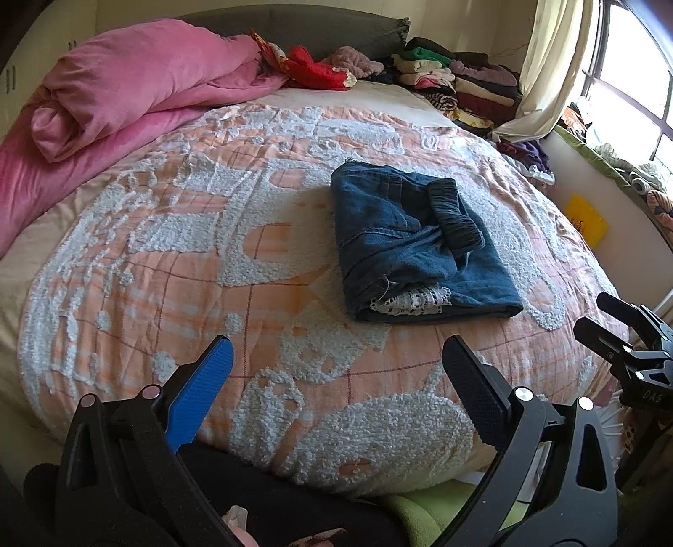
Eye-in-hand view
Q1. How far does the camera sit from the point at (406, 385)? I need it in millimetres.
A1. 184 mm.

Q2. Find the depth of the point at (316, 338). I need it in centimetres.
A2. Looks like 19.5 cm.

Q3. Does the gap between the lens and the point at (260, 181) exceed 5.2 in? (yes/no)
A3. yes

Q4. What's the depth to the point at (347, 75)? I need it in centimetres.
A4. 89.6 cm from the camera.

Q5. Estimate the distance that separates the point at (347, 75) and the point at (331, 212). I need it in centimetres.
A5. Approximately 98.1 cm.

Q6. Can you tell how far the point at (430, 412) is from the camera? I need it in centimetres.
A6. I'd estimate 17.4 cm.

